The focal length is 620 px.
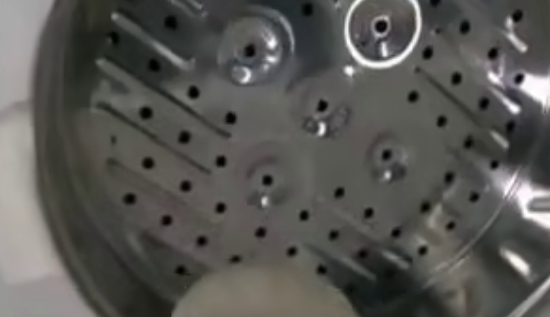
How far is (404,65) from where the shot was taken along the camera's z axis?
1.155ft

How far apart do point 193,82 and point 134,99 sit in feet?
0.10

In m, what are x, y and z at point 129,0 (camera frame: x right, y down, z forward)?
(-0.072, -0.077, 0.308)

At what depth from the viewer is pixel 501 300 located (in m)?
0.33

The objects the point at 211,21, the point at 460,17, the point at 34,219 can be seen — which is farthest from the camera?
the point at 460,17

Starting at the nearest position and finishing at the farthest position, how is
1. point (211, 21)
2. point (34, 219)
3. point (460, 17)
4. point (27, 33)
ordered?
point (34, 219) < point (211, 21) < point (460, 17) < point (27, 33)

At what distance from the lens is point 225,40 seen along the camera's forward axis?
32.5 centimetres

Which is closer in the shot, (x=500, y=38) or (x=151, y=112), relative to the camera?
(x=151, y=112)

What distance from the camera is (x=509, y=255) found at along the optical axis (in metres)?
0.36

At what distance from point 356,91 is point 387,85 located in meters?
0.02

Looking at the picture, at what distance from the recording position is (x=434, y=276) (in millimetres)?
391

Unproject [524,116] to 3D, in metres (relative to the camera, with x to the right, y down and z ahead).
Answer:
(0.147, -0.024, 0.376)

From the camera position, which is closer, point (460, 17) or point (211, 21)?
point (211, 21)

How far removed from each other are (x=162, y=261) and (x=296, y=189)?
89 millimetres

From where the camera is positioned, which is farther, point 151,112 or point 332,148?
point 332,148

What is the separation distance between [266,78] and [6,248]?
158 millimetres

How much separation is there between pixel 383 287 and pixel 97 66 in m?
0.22

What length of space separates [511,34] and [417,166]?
0.291 feet

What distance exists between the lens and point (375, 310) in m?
0.38

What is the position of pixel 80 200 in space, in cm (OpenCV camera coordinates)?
(-10.4, 2.3, 32.2)

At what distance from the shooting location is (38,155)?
25.3cm

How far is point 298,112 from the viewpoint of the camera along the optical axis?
1.141ft

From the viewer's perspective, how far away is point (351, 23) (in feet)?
1.11
